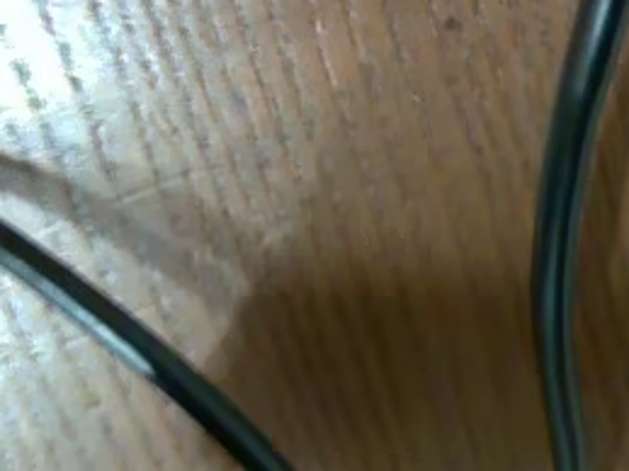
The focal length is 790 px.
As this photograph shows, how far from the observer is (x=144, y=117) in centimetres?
10.3

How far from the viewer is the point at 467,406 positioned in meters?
0.110

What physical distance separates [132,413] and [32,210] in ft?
0.101

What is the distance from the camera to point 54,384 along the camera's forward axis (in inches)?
4.48

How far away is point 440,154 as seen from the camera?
10.1 centimetres

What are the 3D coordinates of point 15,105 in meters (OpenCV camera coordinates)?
(-0.036, -0.016, 0.104)

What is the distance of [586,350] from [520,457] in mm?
19

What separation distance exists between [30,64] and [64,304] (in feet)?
0.101

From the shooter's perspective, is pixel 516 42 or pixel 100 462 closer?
pixel 516 42

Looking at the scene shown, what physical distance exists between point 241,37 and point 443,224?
3.4 cm

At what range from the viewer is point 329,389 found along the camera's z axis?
0.364 feet

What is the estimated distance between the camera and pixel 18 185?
10.6cm

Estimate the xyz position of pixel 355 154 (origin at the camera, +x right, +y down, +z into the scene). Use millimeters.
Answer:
(6, -10, 102)

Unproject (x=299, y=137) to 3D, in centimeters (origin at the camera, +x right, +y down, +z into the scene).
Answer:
(-0.1, -1.2, 10.2)

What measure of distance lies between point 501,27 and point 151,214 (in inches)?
1.98

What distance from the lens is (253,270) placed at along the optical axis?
4.21 inches

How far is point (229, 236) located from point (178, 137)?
0.014 metres

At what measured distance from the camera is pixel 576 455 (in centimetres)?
11.1

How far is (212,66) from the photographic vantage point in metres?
0.100
